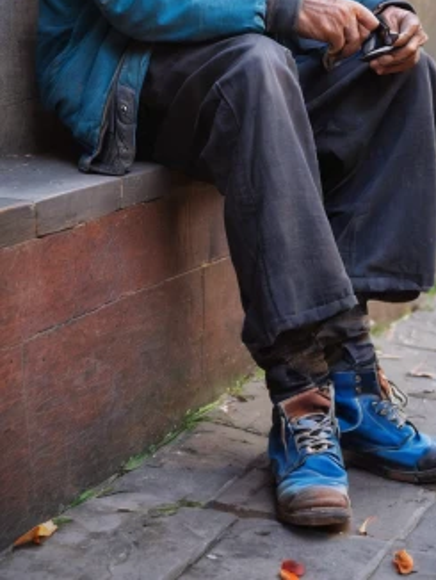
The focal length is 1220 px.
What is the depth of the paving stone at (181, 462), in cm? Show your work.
Opposite edges: (124, 507), (248, 432)
Physical size ~ 35.2 cm
Size in pixels = sqrt((248 - 124)**2 + (507 - 432)**2) = 145 px
Distance from the camera = focal length * physical size / size in pixels = 1220 * 35.2 / 145 = 296.2 cm
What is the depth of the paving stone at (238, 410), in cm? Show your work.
Opposite edges: (212, 414), (271, 414)
Physical size ~ 16.1 cm
Size in pixels = 271 - 212 = 59 px
Distance from the camera = focal length * physical size / size in pixels = 1220 * 16.1 / 59 = 332.9 cm
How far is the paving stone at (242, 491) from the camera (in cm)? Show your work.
Opposite edges: (208, 505), (274, 505)
Physical size ~ 15.2 cm
Size in pixels = 274 - 208 = 66 px
Distance from the camera = focal length * physical size / size in pixels = 1220 * 15.2 / 66 = 281.0 cm
